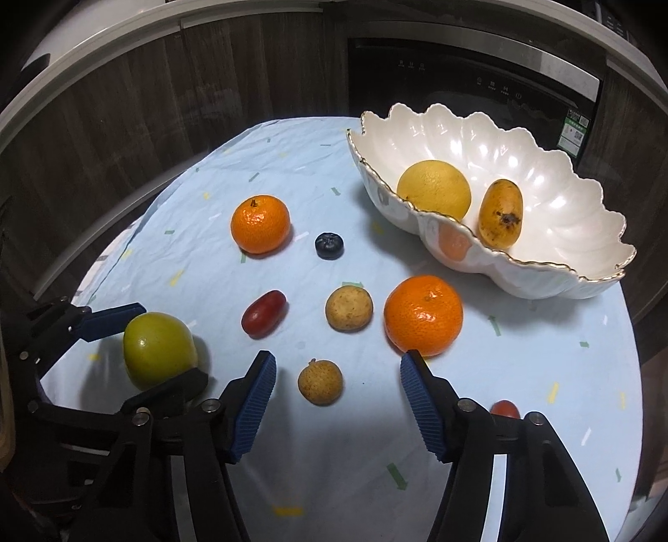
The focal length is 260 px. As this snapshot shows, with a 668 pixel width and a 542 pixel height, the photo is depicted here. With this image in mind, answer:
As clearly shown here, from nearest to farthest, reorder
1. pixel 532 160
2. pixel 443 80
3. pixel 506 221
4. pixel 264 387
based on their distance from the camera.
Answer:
pixel 264 387 < pixel 506 221 < pixel 532 160 < pixel 443 80

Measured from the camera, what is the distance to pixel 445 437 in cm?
6.4

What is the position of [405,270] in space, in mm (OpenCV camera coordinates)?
(48, -12, 180)

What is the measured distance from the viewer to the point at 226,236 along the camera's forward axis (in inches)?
8.15

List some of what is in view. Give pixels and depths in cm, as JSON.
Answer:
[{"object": "red grape tomato", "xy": [263, 313], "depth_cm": 14.6}, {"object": "white scalloped bowl", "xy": [542, 175], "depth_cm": 21.7}, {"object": "small red fruit", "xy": [504, 408], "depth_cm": 10.6}, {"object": "mango", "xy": [499, 219], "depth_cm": 15.0}, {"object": "yellow citrus", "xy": [433, 190], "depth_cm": 15.6}, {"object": "small tan longan", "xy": [320, 382], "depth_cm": 11.8}]

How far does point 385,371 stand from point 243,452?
0.090m

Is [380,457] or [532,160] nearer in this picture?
[380,457]

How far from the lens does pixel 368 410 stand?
12.3cm

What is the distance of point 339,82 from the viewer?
1.783 feet

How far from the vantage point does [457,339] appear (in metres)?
0.145

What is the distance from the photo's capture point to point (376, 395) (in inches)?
5.06

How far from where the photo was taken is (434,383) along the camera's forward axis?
88mm

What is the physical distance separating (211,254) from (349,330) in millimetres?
131

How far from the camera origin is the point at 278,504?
9.2 centimetres

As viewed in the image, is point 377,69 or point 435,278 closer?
point 435,278

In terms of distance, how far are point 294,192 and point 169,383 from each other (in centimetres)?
20.2

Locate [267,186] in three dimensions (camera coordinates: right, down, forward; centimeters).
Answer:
(-7.4, -10.6, 25.0)
